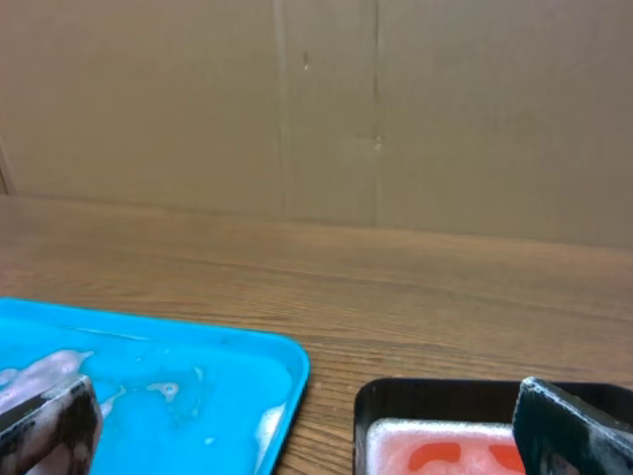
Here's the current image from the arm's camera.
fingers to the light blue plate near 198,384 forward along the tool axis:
21.1 cm.
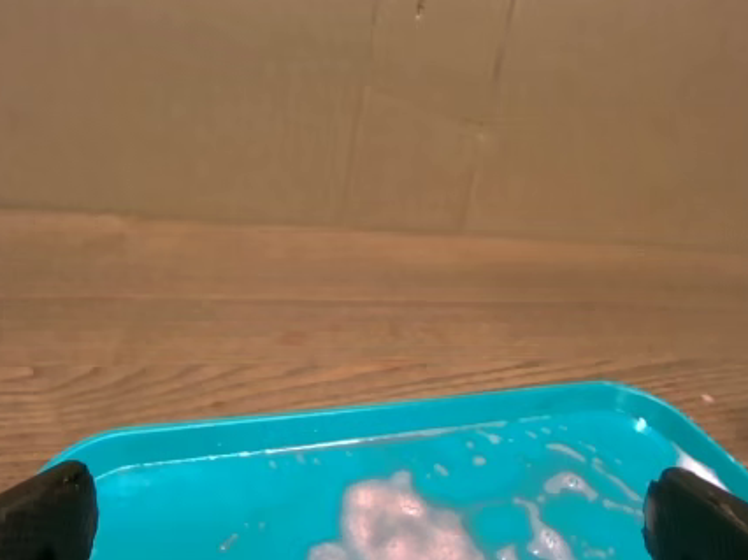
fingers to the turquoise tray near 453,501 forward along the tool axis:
16.4 cm.
